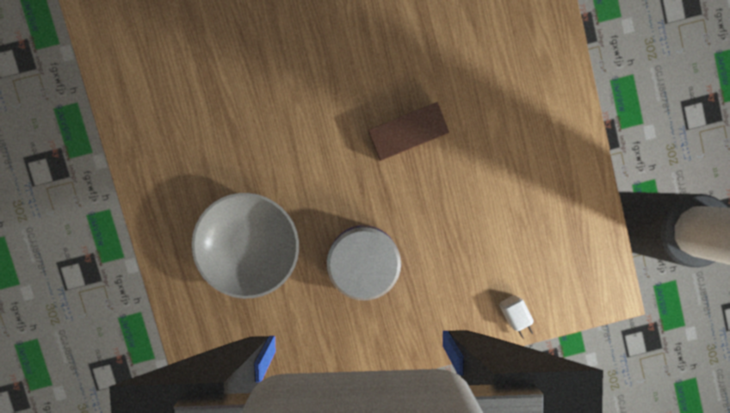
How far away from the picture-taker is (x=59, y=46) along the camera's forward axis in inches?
48.20

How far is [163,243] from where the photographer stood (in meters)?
0.46

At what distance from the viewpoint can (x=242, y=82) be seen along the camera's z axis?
44.8cm

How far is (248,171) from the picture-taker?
1.490 feet

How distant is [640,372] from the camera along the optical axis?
1331mm

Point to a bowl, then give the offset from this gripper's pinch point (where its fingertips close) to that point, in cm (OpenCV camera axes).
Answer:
[245,245], offset (-14.2, -0.6, 30.7)

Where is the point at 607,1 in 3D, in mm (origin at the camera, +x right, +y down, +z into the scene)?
(806, -683, 1250)

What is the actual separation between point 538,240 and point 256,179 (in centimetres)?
35.4

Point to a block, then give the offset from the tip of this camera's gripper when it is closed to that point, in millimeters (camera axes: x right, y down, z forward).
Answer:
(408, 131), offset (53, -140, 287)

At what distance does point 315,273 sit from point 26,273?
1355 mm

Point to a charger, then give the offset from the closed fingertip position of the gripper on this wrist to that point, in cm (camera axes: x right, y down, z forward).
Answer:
(516, 313), offset (18.4, 7.5, 30.1)

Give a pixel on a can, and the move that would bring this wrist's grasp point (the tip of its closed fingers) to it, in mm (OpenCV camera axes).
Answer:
(363, 262), offset (1, 11, 280)

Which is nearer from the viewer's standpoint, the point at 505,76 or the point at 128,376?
the point at 505,76

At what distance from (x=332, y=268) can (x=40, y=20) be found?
145.3 centimetres

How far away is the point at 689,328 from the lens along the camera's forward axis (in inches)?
52.13

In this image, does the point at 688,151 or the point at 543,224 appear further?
the point at 688,151

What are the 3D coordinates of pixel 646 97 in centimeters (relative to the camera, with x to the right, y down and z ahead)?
(95.2, -36.9, 127.2)

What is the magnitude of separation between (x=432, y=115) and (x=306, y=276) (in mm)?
246

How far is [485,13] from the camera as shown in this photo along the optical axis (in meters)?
0.45

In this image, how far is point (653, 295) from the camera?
131.4cm
